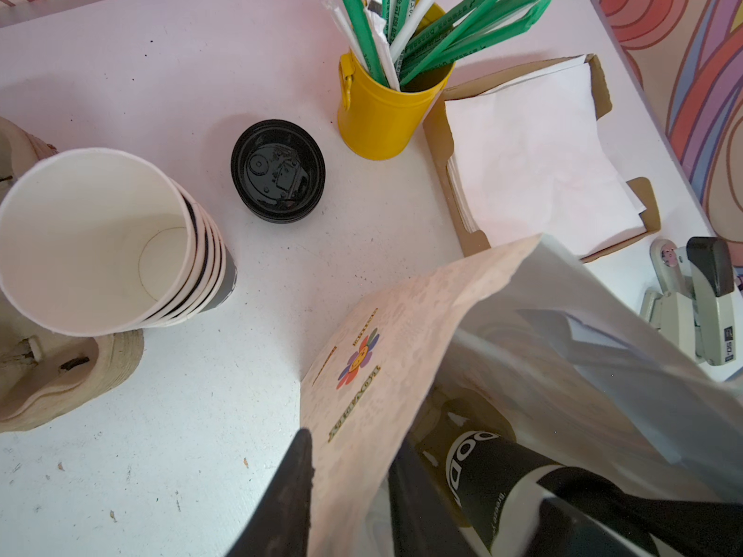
If the arm carries something sideways from the stapler to the black lid, which direction does it move across the picture, right or left? left
After mirroring the image horizontally, which of the two has the smaller x coordinate, the stapler or the black lid? the stapler
Sweeping a ruler's edge bottom-to-top across the picture, which object does it meet first, the stapler or the black lid? the stapler
Viewed upside down, would the stapler look higher in the photo than the black lid? yes
